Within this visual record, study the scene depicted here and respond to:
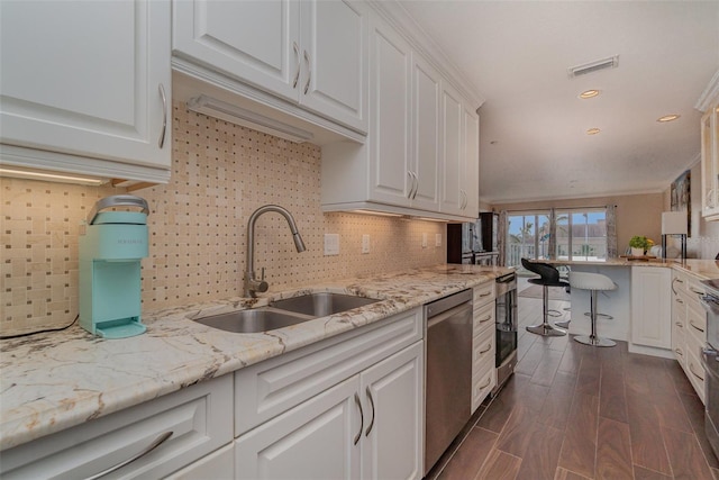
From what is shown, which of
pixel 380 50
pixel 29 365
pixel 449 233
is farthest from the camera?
pixel 449 233

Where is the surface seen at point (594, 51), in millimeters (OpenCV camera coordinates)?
(1489, -1194, 2066)

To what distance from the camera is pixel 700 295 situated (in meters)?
2.13

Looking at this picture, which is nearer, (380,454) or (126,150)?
(126,150)

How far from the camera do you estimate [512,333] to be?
8.80 ft

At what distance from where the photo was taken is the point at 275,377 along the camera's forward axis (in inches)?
32.4

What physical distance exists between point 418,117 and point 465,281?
40.7 inches

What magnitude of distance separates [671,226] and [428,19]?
4.88 m

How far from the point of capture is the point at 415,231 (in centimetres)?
275

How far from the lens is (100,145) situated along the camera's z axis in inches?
30.6

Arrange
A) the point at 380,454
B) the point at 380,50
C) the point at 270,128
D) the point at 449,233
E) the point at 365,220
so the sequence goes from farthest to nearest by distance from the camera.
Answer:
the point at 449,233 → the point at 365,220 → the point at 380,50 → the point at 270,128 → the point at 380,454

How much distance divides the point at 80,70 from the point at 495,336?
249 cm

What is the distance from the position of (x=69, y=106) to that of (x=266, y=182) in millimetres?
850

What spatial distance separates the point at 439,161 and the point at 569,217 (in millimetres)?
8944

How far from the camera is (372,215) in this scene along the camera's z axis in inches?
86.4

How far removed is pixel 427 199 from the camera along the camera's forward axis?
212cm

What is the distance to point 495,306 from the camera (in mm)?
2326

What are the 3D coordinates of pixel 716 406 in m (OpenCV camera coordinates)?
(1.81, 0.85, 1.66)

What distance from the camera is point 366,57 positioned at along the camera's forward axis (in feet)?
5.21

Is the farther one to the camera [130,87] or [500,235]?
[500,235]

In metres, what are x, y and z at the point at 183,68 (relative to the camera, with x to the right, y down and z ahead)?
(-0.51, -0.50, 0.94)

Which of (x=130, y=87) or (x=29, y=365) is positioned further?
(x=130, y=87)

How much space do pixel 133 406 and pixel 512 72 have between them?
109 inches
